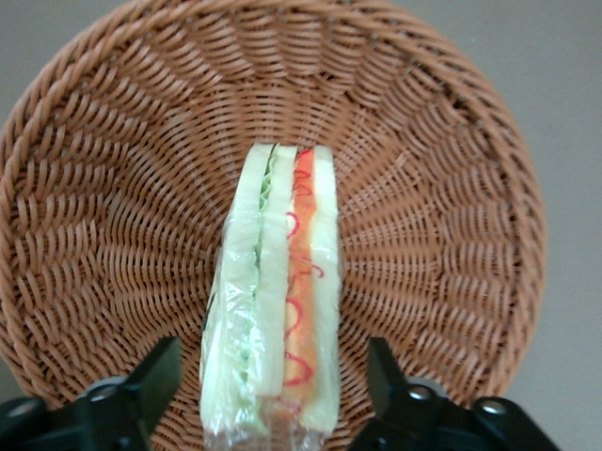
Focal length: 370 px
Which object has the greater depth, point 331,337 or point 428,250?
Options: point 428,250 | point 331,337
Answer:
point 428,250
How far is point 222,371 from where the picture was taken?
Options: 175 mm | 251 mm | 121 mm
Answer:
121 mm
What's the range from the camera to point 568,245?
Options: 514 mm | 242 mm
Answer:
242 mm
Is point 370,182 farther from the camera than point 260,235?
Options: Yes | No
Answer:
Yes
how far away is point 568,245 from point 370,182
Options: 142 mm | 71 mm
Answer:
142 mm
